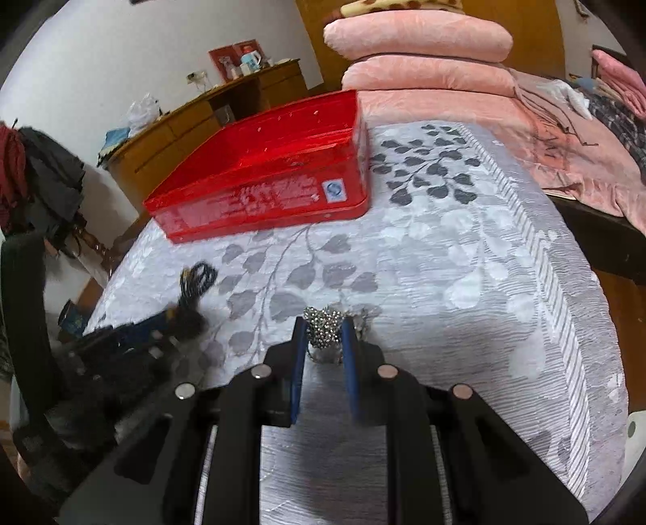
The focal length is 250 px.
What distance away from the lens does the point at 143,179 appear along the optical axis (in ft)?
3.79

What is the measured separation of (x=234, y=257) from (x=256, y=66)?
7.824 ft

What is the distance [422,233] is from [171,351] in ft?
0.63

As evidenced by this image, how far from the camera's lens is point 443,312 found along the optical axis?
13.1cm

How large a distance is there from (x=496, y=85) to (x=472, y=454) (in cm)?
92.7

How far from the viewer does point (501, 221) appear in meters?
0.16

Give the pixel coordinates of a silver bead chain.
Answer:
[323,329]

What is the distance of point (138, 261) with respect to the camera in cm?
27.9

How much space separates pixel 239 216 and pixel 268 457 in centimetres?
19.7

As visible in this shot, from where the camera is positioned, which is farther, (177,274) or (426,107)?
(426,107)

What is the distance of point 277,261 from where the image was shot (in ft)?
0.65

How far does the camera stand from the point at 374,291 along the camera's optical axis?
154mm

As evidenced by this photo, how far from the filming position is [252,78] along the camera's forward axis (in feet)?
5.33

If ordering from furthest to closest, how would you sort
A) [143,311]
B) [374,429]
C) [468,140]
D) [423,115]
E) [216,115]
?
[216,115], [423,115], [468,140], [143,311], [374,429]

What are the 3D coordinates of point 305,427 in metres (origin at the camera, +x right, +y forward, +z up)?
(-0.010, 0.111, -0.086)

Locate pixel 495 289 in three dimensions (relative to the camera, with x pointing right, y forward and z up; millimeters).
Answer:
(107, 128, -15)

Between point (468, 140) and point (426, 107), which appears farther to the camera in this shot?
point (426, 107)

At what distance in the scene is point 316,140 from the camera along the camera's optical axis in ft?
1.16
